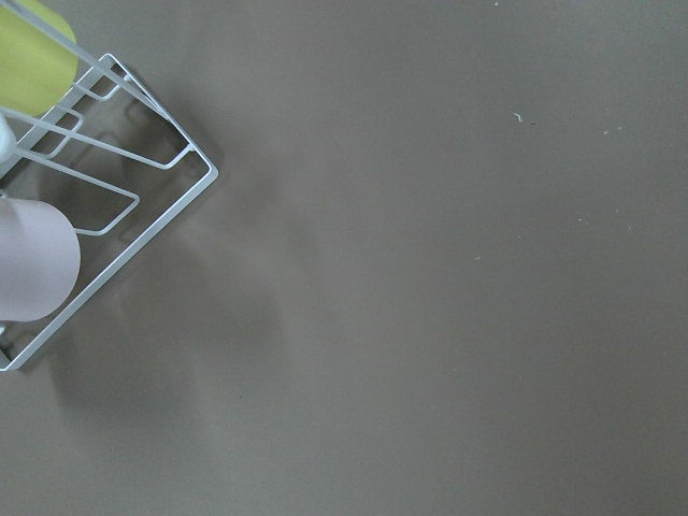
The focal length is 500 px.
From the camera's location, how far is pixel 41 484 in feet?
1.269

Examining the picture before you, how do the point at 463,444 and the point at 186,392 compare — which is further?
the point at 186,392

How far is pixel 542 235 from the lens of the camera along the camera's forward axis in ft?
1.154

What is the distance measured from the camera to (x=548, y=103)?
35.8 cm

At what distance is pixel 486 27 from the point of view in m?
0.368

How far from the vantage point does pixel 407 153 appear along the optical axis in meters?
0.369

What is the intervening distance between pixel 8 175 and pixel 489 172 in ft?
1.262

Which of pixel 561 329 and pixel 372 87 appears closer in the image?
pixel 561 329

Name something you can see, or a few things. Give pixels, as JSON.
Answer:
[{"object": "wire cup rack", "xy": [108, 215]}]

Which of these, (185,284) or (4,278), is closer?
(4,278)

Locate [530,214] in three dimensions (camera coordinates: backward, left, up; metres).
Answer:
(-0.354, -0.132, 0.033)

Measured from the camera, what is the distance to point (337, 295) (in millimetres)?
368

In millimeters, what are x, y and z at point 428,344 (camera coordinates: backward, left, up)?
(-356, -60, -60)

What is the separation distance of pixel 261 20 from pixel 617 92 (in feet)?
0.885

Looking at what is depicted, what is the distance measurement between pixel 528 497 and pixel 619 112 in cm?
27.4

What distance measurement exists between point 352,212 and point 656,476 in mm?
273

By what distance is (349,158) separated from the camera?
0.374 metres

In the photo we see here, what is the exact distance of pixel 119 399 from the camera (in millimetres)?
384
